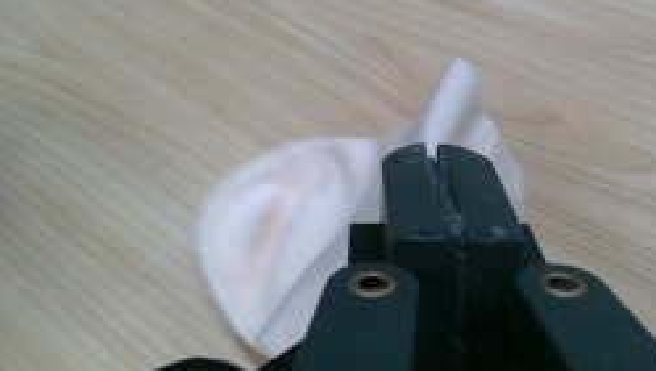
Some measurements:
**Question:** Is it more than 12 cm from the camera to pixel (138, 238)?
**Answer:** yes

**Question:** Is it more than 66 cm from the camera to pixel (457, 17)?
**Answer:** no

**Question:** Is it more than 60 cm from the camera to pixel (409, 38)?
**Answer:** no

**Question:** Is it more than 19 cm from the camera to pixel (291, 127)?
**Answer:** yes

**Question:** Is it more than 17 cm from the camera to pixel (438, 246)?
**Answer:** no

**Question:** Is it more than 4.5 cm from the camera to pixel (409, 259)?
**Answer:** yes

